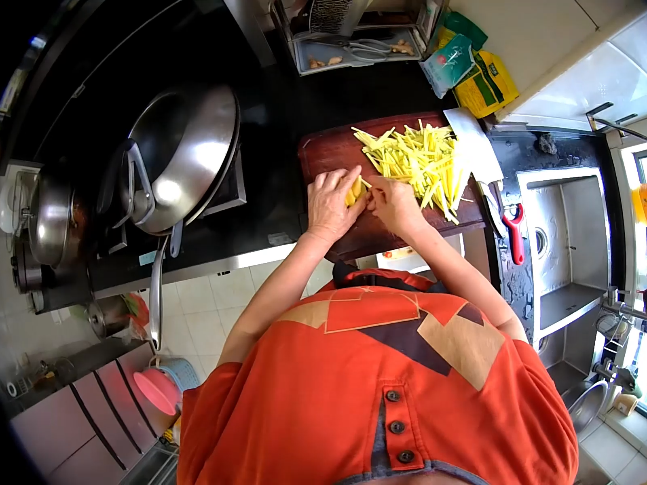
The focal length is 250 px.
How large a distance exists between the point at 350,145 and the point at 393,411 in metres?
0.445

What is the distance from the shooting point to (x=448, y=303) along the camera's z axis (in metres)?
0.248

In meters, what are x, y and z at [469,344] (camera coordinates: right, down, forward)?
(0.141, 0.100, 0.199)

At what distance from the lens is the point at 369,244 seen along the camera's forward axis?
1.504 feet

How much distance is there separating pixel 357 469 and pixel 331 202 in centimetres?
36.7

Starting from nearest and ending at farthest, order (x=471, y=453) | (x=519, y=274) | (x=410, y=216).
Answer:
(x=471, y=453)
(x=410, y=216)
(x=519, y=274)

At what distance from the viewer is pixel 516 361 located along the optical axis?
18.0cm

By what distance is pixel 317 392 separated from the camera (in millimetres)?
190

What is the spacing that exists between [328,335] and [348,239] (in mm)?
254

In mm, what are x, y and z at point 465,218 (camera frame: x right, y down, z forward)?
(276, -51, 430)

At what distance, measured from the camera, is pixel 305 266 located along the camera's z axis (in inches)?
15.89

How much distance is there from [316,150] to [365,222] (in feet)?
0.570

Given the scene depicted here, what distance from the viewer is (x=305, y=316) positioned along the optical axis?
260 mm

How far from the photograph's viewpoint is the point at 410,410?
0.168 metres

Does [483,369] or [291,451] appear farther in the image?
[483,369]

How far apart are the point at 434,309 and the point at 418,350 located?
0.173 ft

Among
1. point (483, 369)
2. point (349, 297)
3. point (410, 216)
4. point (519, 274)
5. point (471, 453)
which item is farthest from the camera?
point (519, 274)

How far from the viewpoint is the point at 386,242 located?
458 mm

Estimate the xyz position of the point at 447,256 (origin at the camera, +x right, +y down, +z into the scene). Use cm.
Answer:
(17.8, 2.0, 32.7)

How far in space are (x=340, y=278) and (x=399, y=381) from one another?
21.3cm

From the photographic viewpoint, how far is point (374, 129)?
45.0cm

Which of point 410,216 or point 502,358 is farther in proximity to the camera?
point 410,216

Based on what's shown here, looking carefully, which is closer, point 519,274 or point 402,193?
point 402,193
